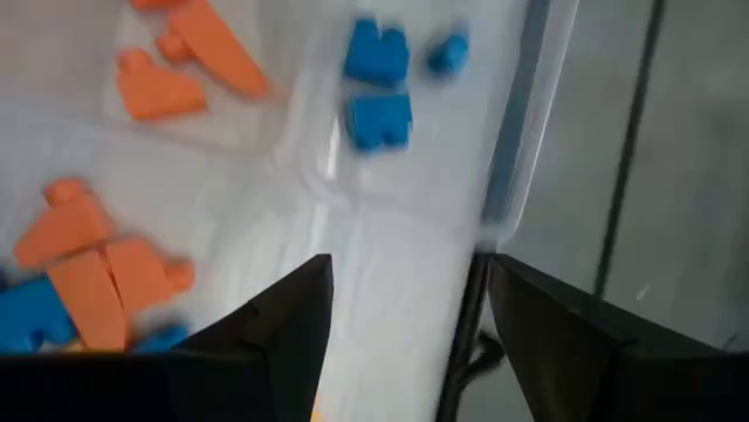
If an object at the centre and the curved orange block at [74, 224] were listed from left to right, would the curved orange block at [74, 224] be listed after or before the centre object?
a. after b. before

b.

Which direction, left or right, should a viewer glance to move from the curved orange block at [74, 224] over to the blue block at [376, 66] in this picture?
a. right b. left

a.

